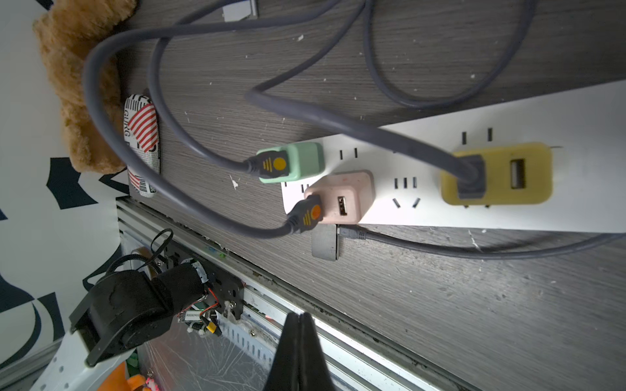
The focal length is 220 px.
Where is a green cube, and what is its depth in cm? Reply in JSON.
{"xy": [305, 153], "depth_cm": 17.0}
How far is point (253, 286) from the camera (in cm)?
31.9
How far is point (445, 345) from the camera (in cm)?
19.8
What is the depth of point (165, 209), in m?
0.42
